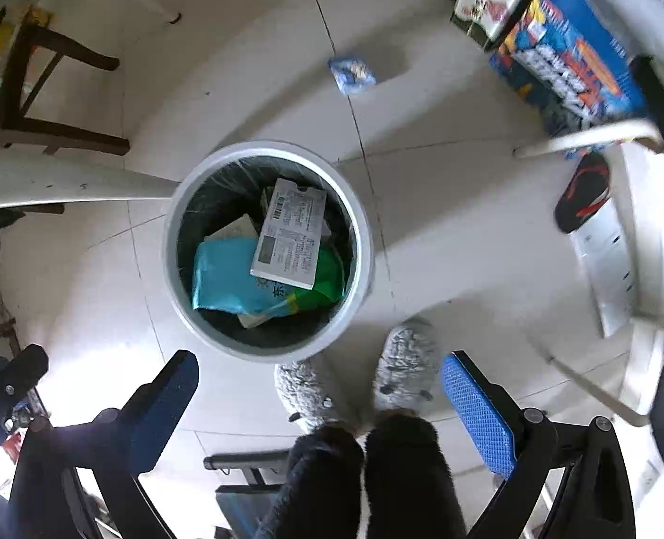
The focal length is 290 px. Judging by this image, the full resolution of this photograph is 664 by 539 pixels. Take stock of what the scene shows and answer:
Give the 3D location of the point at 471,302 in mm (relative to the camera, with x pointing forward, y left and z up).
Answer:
(531, -276, -64)

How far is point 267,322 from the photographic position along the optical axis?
1.211 ft

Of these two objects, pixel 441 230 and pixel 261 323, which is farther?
pixel 441 230

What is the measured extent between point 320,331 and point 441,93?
1.670ft

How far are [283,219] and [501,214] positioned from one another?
1.391 feet

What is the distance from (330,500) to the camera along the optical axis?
1.107 feet

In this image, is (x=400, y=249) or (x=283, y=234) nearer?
(x=283, y=234)

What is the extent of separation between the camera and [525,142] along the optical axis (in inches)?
18.41

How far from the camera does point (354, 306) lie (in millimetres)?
289

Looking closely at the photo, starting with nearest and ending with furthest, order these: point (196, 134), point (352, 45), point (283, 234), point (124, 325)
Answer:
point (283, 234), point (352, 45), point (196, 134), point (124, 325)

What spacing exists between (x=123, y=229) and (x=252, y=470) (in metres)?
0.730

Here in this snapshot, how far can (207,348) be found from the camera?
2.034 feet

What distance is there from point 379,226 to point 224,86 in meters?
0.464

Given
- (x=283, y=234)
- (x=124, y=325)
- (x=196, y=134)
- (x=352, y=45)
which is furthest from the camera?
(x=124, y=325)

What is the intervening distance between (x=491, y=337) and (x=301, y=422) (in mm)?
422

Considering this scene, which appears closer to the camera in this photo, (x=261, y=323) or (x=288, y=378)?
(x=261, y=323)

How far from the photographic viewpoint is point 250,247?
1.101 ft

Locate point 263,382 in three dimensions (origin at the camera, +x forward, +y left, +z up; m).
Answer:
(0.613, 0.154, -0.256)

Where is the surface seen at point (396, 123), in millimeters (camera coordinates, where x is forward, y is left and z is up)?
(501, -125, 279)

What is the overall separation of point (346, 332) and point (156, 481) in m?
1.006

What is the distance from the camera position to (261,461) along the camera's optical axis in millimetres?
626

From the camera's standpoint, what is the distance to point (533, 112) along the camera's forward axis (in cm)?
45.0

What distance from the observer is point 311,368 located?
53.3 centimetres
